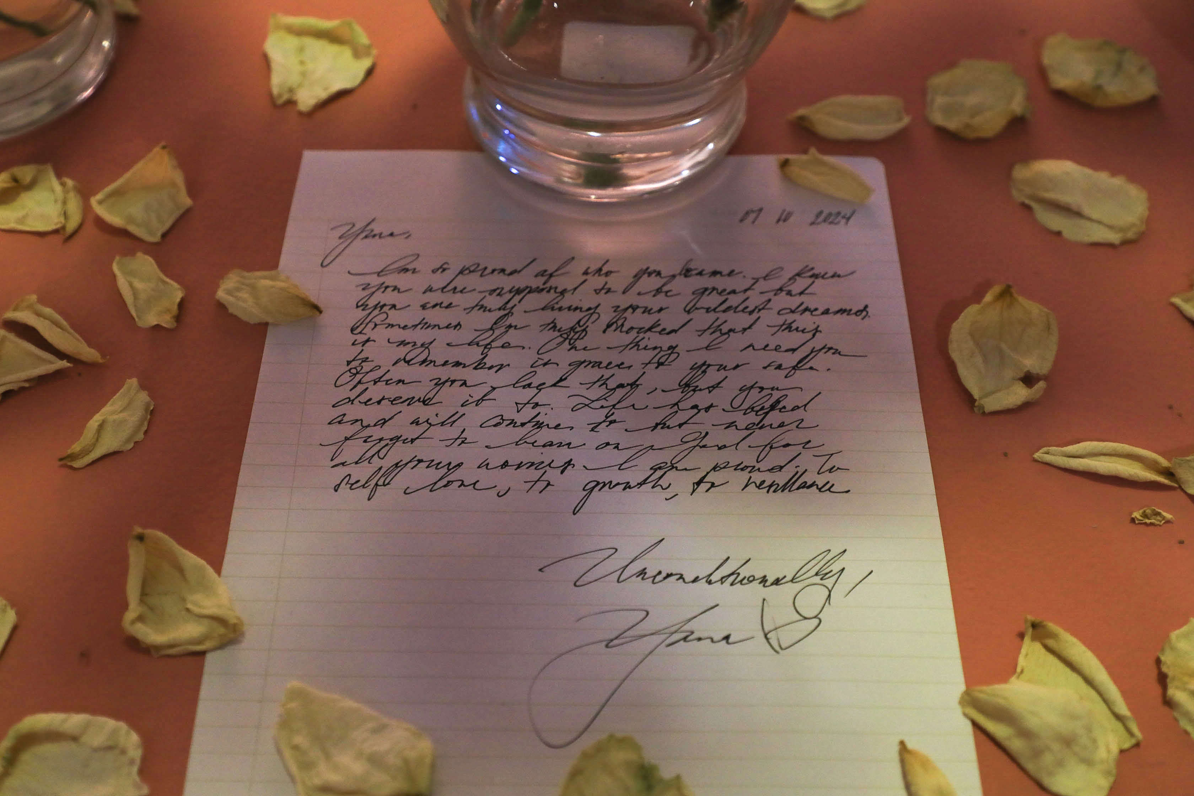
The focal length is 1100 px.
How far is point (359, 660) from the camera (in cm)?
31.1
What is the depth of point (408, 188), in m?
0.39
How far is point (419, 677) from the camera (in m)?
0.31
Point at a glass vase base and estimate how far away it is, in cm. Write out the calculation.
Position in the image: (601, 146)
Opposite edges: (474, 136), (725, 153)
Size in the image = sqrt((725 - 474)**2 + (153 - 136)**2) = 252 px
True size ~ 8.7 cm
Distance from the camera = focal length * true size / size in the image = 1100 * 8.7 / 252 = 38.0 cm
